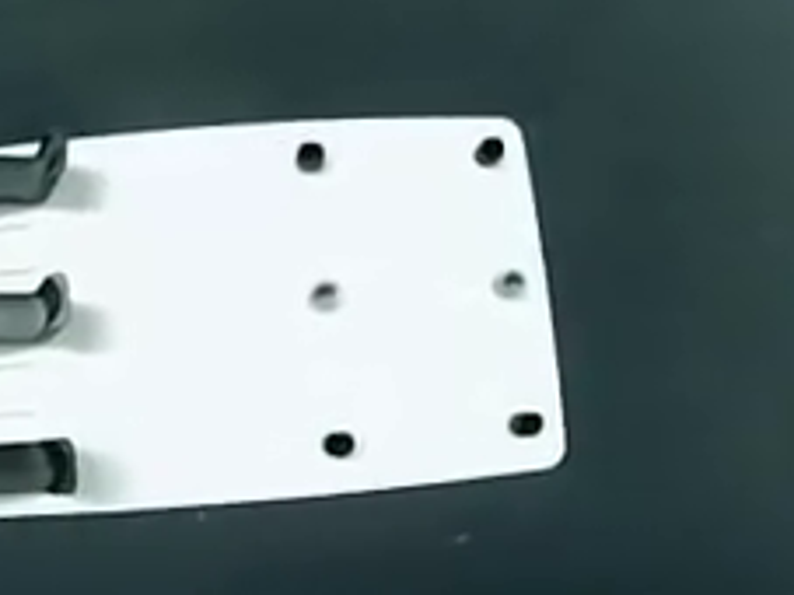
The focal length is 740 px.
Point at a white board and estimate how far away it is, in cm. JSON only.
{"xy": [267, 306], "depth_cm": 30.1}
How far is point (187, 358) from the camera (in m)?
0.296
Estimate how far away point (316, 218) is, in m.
0.307
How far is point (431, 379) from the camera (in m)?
0.302
